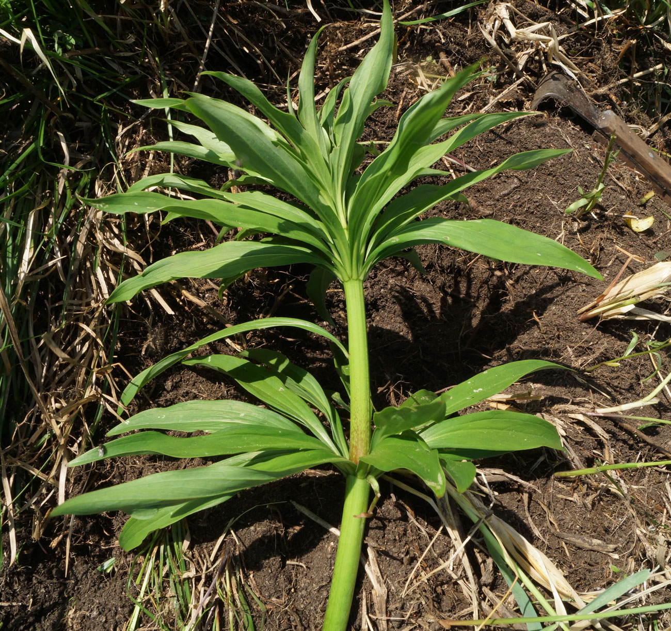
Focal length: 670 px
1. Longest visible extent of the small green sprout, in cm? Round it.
Best guess, 6 cm.
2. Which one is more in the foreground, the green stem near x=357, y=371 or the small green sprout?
The green stem.
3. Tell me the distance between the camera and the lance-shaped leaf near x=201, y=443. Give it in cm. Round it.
Maybe 31 cm.
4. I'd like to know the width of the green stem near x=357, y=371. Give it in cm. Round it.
About 1 cm, judging by the image.
